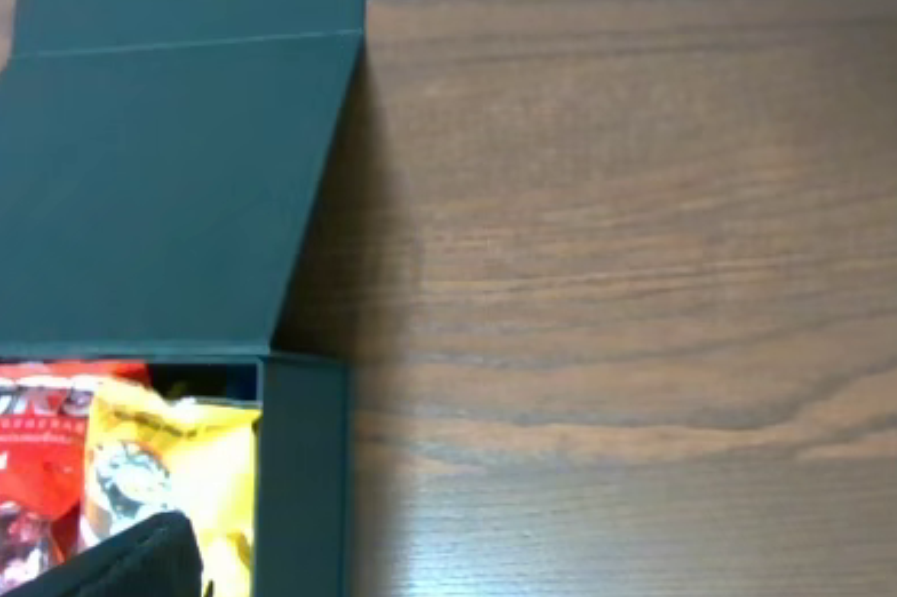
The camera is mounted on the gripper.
Query: Which way is the yellow packet at x=172, y=449 from the fingertips, left or right, and how far?
Result: left by 14.2 centimeters
Query: How far does the hand have to reach forward to get level with the yellow packet at x=172, y=449?
Result: approx. 15.4 centimeters
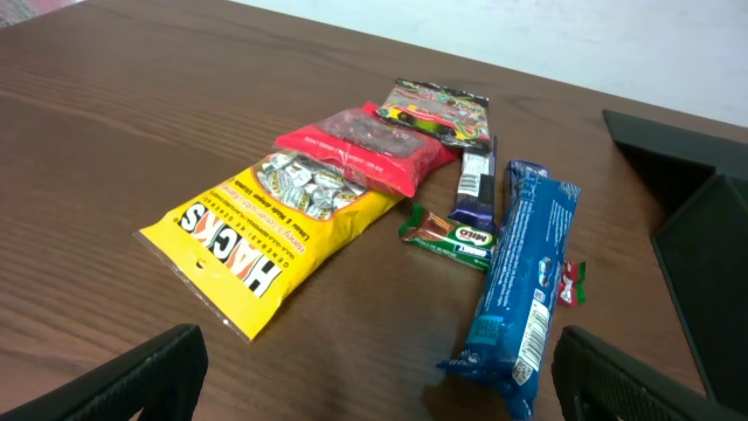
Query: Which way is the green Milo bar at x=463, y=243 from the fingertips, left or right, and how far?
Result: right by 6.4 centimeters
Query: How far does the hand have to reach forward to get level with the yellow bag at x=246, y=240?
Result: approx. 14.2 centimeters
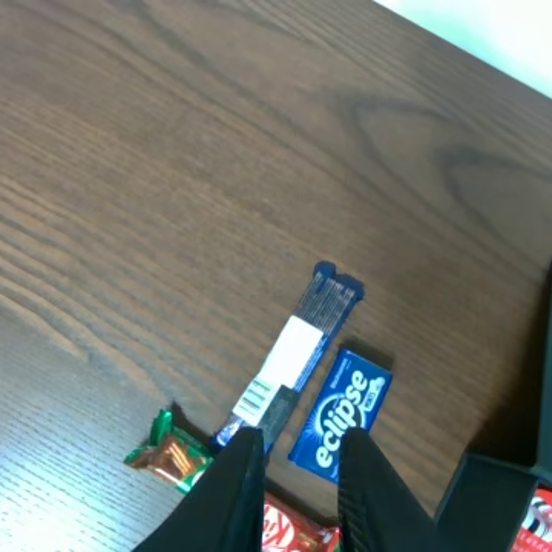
Query: Which way is the narrow blue packet at x=358, y=382 from the fingertips, left or right, and how far?
Result: right by 3.8 centimeters
Query: How far does the hand have to reach forward to get level with the narrow blue packet at x=358, y=382?
Result: approx. 18.4 centimeters
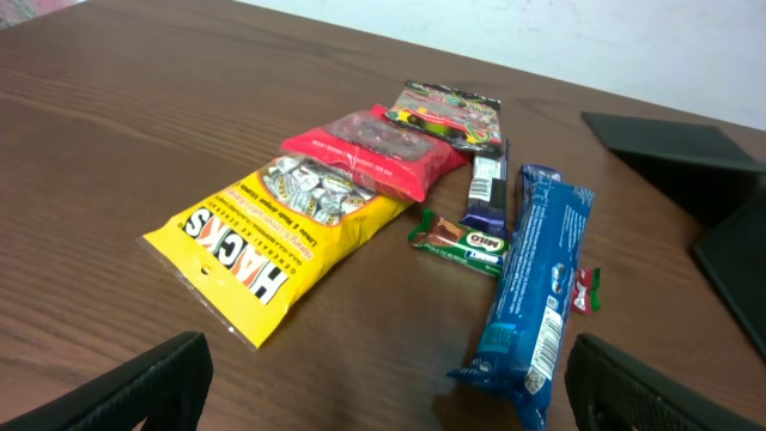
Query: Which way is the crinkled red packet at x=587, y=303 from the fingertips, left or right, and how far?
Result: right by 14.2 centimeters
Query: How far does the hand have to reach forward to get level with the yellow bag at x=251, y=246?
Result: approx. 14.2 centimeters
